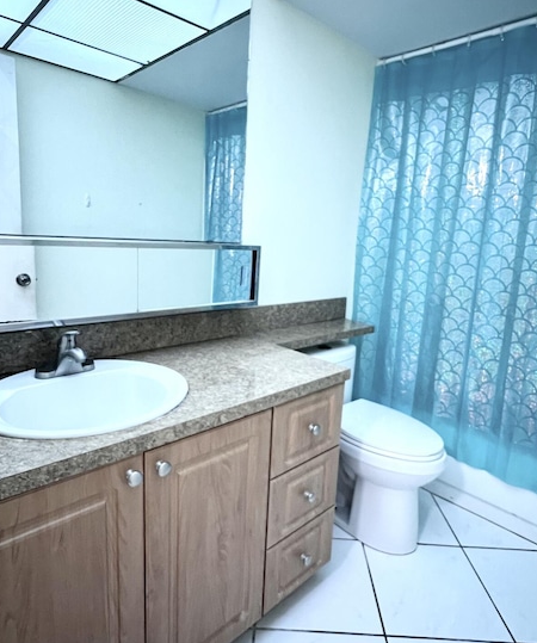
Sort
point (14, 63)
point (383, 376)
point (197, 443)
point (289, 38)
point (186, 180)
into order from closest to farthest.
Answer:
point (197, 443), point (14, 63), point (186, 180), point (289, 38), point (383, 376)

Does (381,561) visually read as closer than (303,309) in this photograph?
Yes

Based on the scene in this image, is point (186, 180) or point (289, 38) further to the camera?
point (289, 38)

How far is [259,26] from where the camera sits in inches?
68.8

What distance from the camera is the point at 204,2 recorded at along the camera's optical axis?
5.16 ft

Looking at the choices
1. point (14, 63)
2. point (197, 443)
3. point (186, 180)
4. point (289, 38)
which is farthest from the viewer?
point (289, 38)

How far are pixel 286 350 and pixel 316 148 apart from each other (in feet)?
3.04

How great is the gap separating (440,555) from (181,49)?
2.01m

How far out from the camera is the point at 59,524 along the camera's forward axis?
81 centimetres

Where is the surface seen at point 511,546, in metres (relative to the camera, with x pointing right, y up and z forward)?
(0.99, -0.92, 1.82)

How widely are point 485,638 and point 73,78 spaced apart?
201cm

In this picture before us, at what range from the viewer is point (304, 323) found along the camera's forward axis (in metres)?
2.13

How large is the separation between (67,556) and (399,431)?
4.26ft

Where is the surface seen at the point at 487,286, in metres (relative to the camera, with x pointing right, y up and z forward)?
(0.88, 0.13, 1.87)

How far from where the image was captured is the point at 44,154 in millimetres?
1244

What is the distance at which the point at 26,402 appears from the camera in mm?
1104

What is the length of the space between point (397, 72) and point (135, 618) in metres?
2.26

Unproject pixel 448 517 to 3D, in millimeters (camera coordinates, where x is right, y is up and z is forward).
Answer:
(807, -881, 2012)

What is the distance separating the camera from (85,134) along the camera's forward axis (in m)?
1.31

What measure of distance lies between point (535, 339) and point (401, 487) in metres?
0.76

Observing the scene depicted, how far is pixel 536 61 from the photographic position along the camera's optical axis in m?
1.72

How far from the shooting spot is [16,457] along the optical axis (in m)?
0.78

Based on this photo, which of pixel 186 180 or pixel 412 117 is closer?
pixel 186 180
